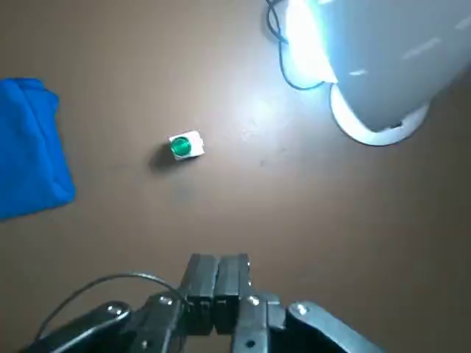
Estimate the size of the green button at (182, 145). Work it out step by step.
Actual size: about 2.2 cm
Endpoints: (172, 151), (189, 142)
Size in pixels = sqrt((189 - 172)^2 + (151 - 142)^2) = 19 px
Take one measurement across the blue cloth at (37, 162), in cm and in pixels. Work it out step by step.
Actual size: about 18.2 cm
Endpoints: (37, 79), (37, 210)
Size in pixels = 210 - 79 = 131 px
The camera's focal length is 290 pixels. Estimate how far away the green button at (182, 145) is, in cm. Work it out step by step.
Distance from the camera = focal length * actual size / size in pixels = 290 * 2.2 / 19 = 33.6 cm
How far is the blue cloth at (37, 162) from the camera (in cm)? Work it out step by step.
Distance from the camera = focal length * actual size / size in pixels = 290 * 18.2 / 131 = 40.3 cm
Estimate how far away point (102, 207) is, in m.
0.420
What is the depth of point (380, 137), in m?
0.404
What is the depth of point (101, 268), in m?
0.435
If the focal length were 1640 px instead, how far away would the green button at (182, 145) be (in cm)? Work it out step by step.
Distance from the camera = focal length * actual size / size in pixels = 1640 * 2.2 / 19 = 189.9 cm
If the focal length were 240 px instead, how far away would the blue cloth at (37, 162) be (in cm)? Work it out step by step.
Distance from the camera = focal length * actual size / size in pixels = 240 * 18.2 / 131 = 33.3 cm
